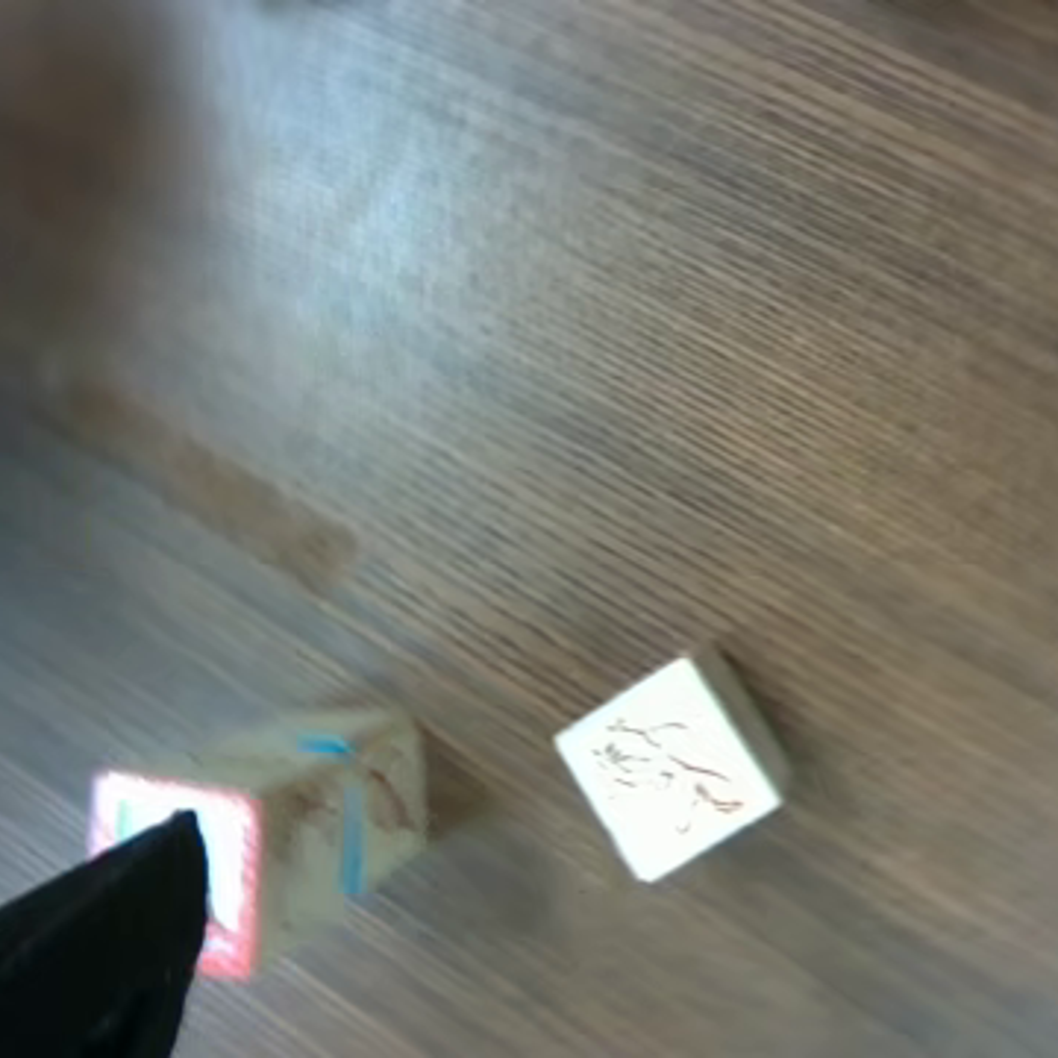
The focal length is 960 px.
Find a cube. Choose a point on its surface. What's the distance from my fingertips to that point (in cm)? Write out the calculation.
Where the fingertips would meet: pixel (661, 878), depth ≈ 9.5 cm
Cube: pixel (677, 762), depth ≈ 16.7 cm
Ahead = object depth − fingertip depth = 16.7 − 9.5 = 7.2 cm
Right of the fingertips ≈ 0.3 cm
Down from the fingertips ≈ 0.6 cm
Total distance = √(ahead² + right² + down²) = √(7.2² + 0.3² + 0.6²) = 7.2 cm
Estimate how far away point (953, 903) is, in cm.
18.7
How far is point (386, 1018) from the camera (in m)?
0.208
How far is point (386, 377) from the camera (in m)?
0.209
